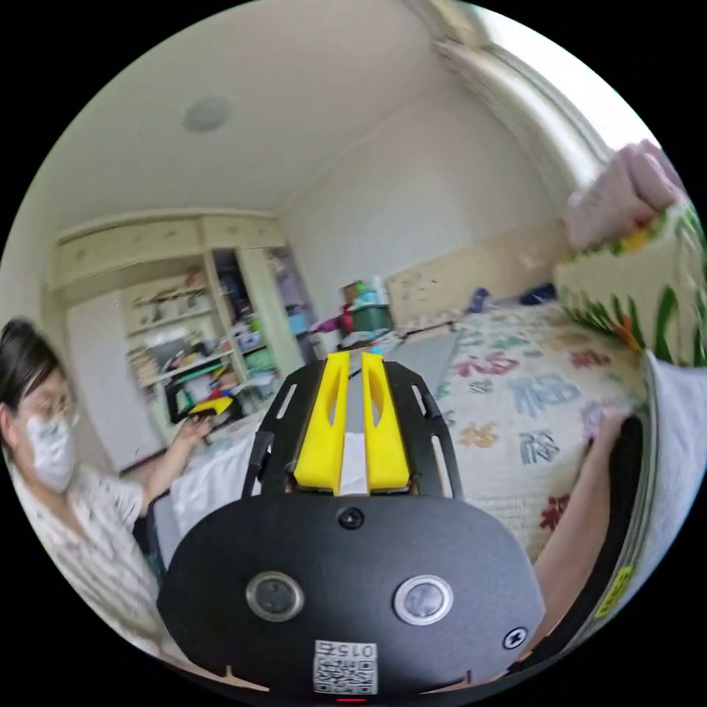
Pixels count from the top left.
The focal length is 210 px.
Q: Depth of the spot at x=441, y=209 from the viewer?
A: 157.9 cm
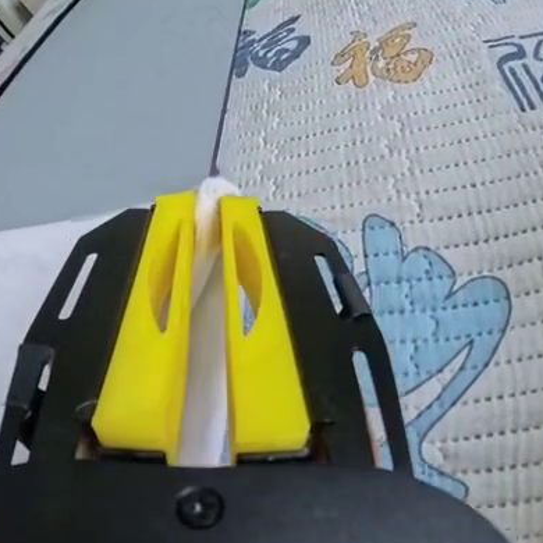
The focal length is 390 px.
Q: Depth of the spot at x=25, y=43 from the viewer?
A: 64.6 cm
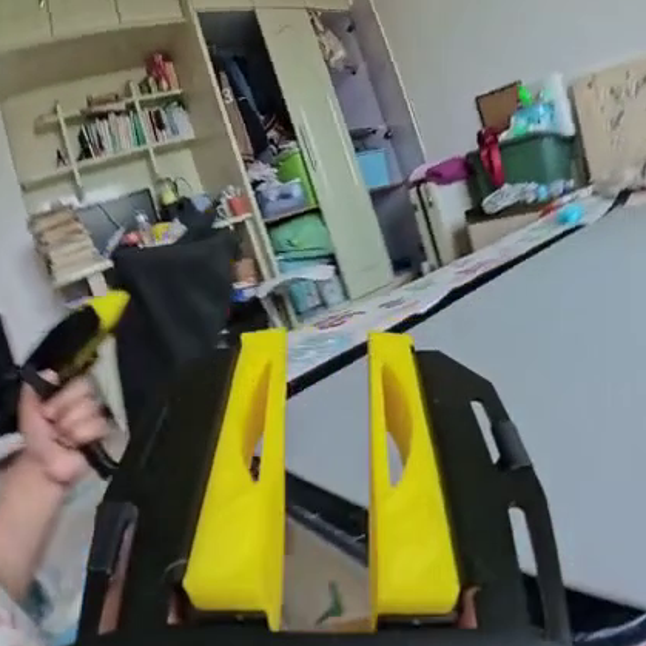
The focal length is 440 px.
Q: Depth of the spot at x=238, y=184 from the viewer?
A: 240.3 cm
